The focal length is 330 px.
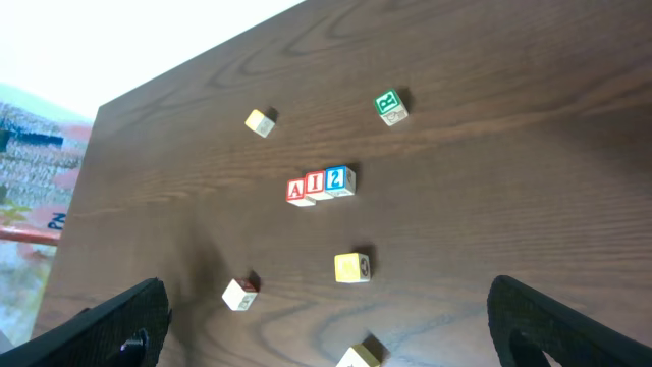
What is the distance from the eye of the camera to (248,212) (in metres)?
0.523

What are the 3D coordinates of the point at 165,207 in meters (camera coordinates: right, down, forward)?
(-0.307, 0.050, 0.643)

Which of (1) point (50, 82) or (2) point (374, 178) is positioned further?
(1) point (50, 82)

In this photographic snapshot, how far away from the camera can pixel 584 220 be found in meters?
0.299

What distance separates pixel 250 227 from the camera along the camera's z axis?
51.1cm

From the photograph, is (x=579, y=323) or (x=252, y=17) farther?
(x=252, y=17)

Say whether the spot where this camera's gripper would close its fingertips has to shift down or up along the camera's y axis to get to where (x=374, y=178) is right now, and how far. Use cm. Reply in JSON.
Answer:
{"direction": "up", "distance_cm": 3.9}

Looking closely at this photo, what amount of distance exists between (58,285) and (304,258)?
69.8cm

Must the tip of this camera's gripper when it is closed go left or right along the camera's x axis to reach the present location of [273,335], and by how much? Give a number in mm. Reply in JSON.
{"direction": "left", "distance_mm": 65}

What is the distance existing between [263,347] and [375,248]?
20.2 cm

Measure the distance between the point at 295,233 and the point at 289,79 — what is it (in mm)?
271

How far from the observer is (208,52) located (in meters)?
0.736

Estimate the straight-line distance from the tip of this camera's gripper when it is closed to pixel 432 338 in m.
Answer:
0.294

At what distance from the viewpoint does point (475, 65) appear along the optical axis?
399mm

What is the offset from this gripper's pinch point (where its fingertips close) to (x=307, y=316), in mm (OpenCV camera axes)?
(-20, 135, 322)

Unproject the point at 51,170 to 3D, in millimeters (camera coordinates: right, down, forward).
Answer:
(-871, -36, 1049)

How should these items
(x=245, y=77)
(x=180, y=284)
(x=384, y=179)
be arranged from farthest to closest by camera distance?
1. (x=245, y=77)
2. (x=180, y=284)
3. (x=384, y=179)

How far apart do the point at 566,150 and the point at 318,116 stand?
0.316 meters

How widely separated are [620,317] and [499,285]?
0.280 metres

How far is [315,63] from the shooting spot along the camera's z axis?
1.790ft

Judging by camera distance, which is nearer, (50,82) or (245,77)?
(245,77)

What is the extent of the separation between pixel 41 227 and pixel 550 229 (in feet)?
4.280

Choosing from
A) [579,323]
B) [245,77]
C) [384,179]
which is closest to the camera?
[579,323]

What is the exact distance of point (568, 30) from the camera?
0.355 metres

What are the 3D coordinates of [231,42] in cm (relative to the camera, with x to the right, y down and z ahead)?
(-19.3, -29.6, 69.8)

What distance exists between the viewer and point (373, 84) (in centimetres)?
47.1

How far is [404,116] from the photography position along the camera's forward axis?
0.426 m
